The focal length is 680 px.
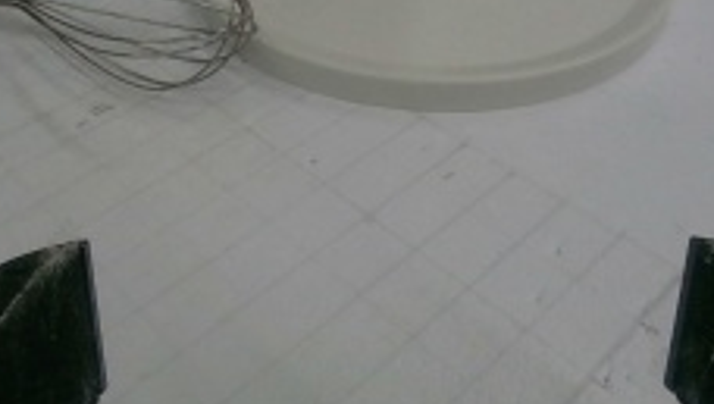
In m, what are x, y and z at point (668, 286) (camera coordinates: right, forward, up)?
(0.086, 0.193, -0.024)

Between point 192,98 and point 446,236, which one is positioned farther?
point 192,98

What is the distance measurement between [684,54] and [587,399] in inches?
6.44

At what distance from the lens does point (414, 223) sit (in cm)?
20.9

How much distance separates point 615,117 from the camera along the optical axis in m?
0.245

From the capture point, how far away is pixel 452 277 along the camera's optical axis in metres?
0.194

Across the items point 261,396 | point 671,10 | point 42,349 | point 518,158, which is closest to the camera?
point 42,349

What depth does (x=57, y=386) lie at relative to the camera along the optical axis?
0.261 ft

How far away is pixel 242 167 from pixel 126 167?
0.128 ft

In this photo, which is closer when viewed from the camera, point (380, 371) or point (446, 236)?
point (380, 371)

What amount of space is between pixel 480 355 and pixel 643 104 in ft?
0.414

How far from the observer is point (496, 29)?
26.4 centimetres

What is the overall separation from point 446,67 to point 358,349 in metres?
0.115

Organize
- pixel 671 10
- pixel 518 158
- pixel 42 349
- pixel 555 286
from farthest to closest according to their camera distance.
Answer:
pixel 671 10
pixel 518 158
pixel 555 286
pixel 42 349

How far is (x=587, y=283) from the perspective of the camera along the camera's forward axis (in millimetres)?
194

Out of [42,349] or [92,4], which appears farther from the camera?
[92,4]

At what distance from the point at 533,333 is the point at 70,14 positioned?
235mm

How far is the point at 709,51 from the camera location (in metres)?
0.275

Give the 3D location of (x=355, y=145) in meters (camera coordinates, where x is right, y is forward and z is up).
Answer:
(-0.001, 0.233, 0.019)

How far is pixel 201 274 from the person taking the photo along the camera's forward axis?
0.636 ft

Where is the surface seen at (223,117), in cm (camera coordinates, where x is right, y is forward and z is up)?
(-4.8, 24.3, 3.0)

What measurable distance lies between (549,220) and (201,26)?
0.165 m

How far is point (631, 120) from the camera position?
0.803ft
